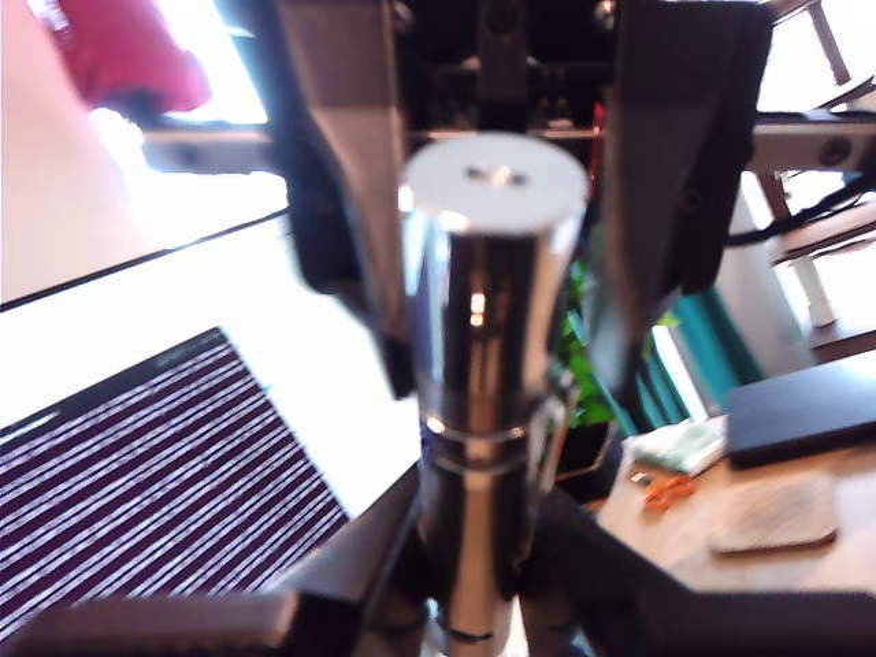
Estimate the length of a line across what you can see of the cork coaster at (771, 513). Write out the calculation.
True size: about 10.4 cm
Edge pixels: (712, 520), (832, 507)
Size in the image = sqrt((832 - 712)^2 + (520 - 507)^2) = 121 px
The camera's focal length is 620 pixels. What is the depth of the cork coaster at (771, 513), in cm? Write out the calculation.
Depth = focal length * true size / size in the image = 620 * 10.4 / 121 = 53.3 cm
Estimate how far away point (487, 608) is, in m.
0.10
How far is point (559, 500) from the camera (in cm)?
10.6
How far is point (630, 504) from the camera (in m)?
0.70
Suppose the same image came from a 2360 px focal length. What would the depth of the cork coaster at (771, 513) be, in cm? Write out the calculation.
Depth = focal length * true size / size in the image = 2360 * 10.4 / 121 = 202.8 cm
